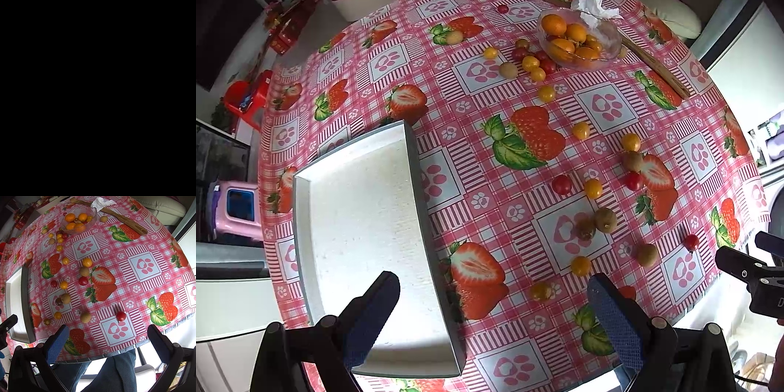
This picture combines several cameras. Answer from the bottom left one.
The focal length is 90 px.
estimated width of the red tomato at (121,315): 2.4 cm
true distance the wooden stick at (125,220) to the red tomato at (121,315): 29.4 cm
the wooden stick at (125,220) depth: 21.6 cm
